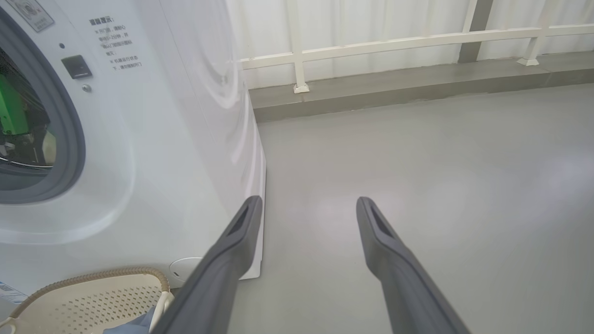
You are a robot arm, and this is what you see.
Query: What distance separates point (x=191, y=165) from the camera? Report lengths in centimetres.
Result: That's 31 centimetres.
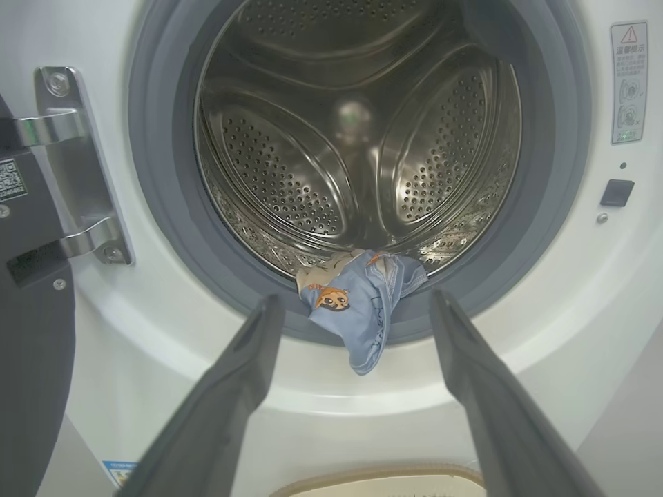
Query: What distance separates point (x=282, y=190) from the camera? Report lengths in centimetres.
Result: That's 64 centimetres.
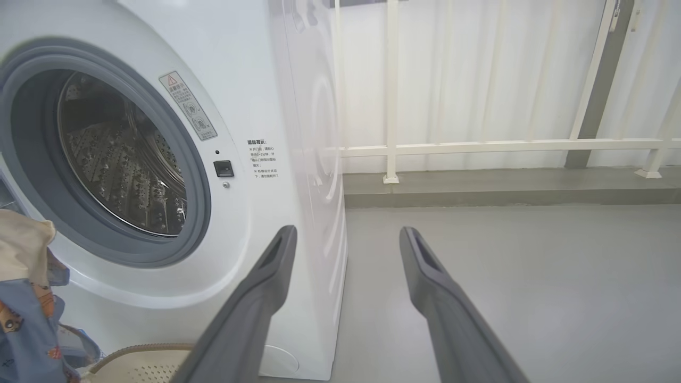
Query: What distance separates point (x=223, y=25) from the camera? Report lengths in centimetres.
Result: That's 24 centimetres.
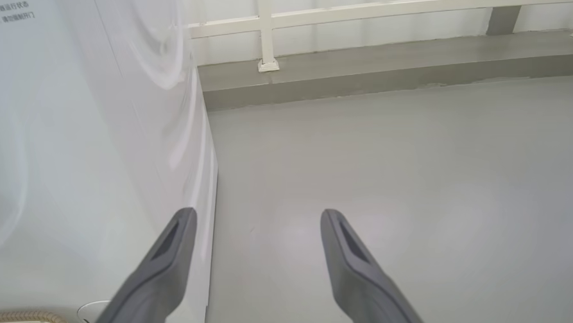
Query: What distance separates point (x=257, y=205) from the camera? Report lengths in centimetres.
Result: That's 70 centimetres.
